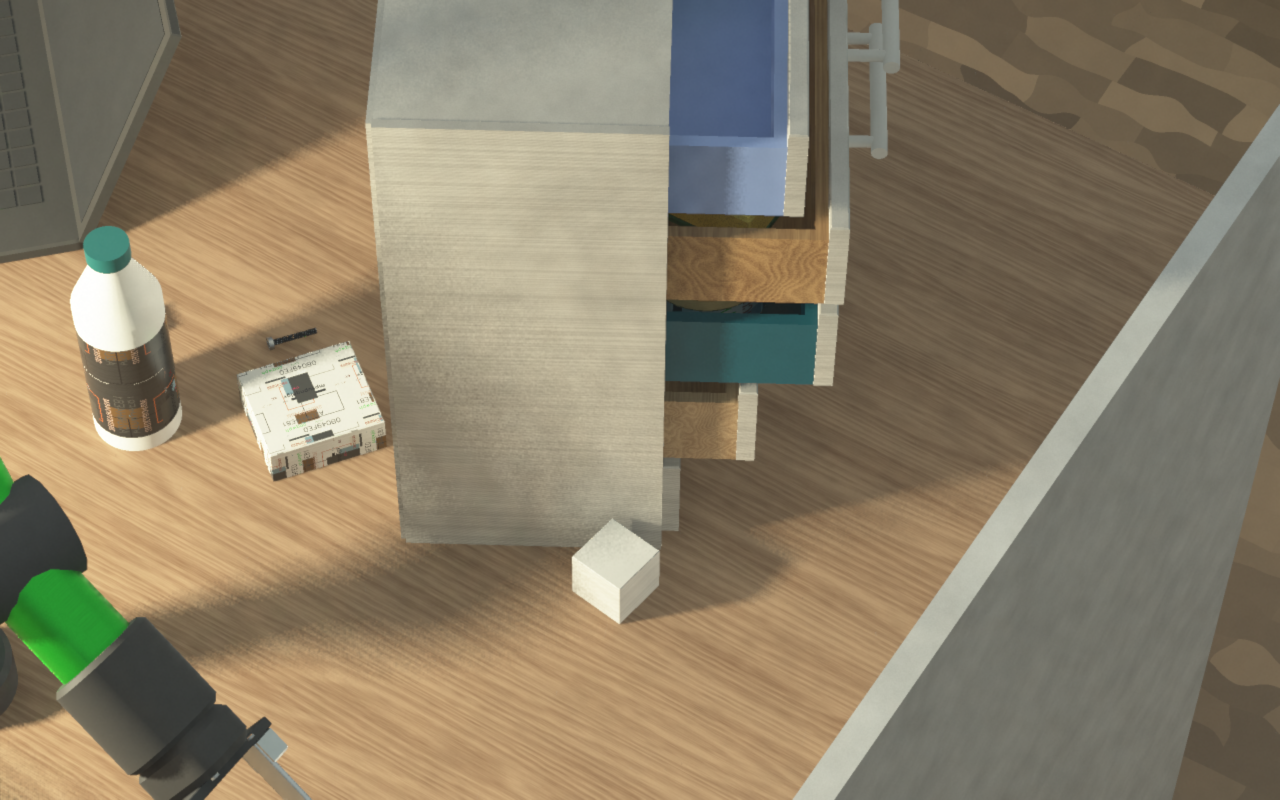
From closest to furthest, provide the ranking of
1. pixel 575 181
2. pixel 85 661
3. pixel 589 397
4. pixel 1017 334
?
pixel 85 661 < pixel 575 181 < pixel 589 397 < pixel 1017 334

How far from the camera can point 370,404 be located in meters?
2.33

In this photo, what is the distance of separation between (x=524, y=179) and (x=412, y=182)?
6.6 cm

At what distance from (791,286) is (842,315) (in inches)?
13.23

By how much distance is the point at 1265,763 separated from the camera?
10.308 ft

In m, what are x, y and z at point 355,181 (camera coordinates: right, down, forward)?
(-0.209, -0.160, 2.492)

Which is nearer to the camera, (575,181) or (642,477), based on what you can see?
(575,181)

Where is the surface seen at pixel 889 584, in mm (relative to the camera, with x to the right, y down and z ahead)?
(167, 124, 2278)

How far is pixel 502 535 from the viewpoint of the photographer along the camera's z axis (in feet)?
7.50

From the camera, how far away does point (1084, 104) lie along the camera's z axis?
11.937 feet

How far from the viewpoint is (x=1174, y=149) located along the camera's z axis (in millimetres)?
3600

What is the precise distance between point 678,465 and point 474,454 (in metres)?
0.14

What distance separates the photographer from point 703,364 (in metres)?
2.15

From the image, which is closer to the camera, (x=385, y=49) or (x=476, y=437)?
(x=385, y=49)

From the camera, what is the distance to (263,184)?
2489 millimetres

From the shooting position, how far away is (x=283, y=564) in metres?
2.29

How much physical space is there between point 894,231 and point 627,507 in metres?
0.34
